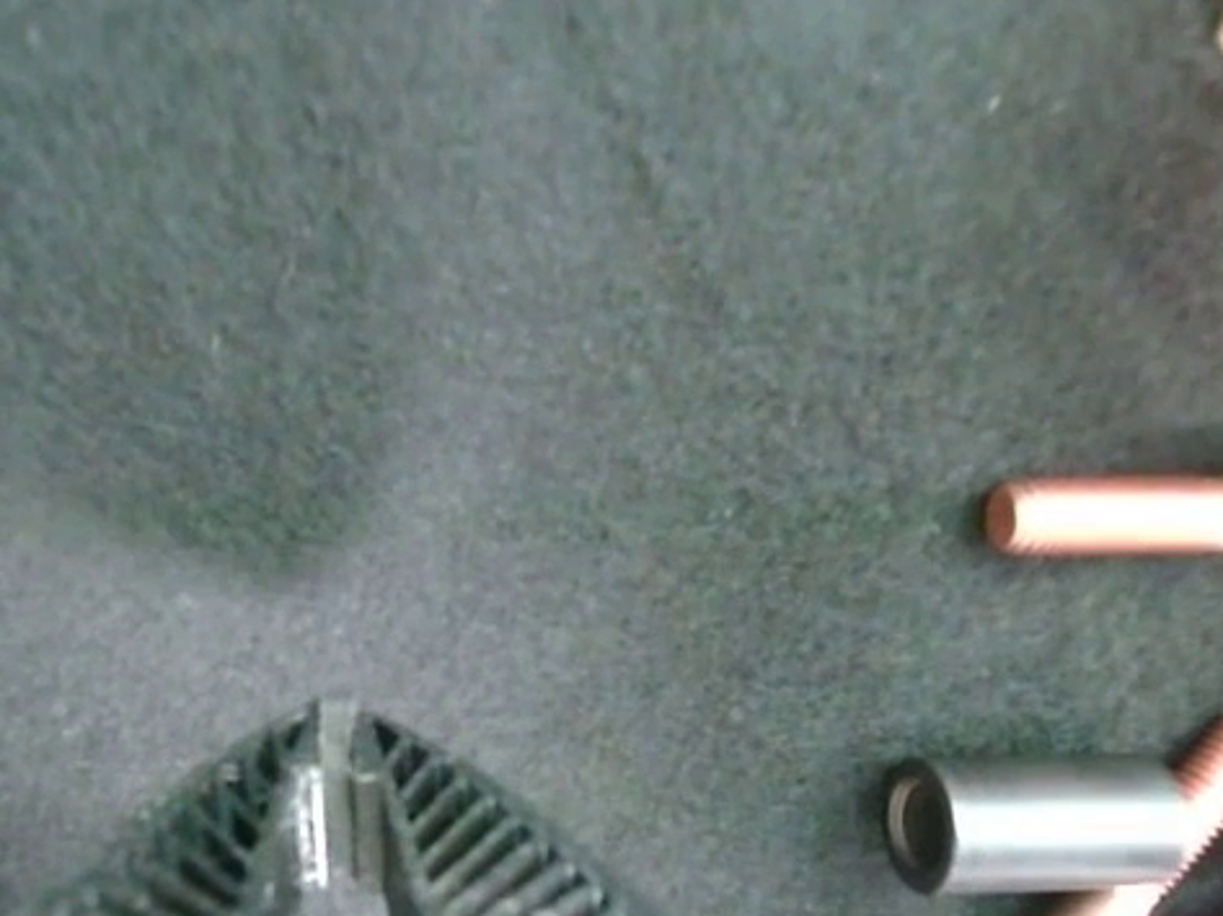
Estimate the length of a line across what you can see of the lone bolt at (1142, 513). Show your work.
Actual span ≈ 1.0 cm
Opposite edges: (1142, 474), (1142, 555)
Span in the image = 555 − 474 = 81 px
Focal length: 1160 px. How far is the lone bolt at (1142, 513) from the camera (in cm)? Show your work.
Depth = focal length × actual span ÷ span in the image = 1160 × 1.0 ÷ 81 = 14.3 cm
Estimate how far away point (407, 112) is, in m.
0.136
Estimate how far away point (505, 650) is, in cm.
15.7
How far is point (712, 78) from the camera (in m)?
0.138
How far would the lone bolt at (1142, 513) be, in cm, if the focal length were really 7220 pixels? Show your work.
Depth = focal length × actual span ÷ span in the image = 7220 × 1.0 ÷ 81 = 89.1 cm
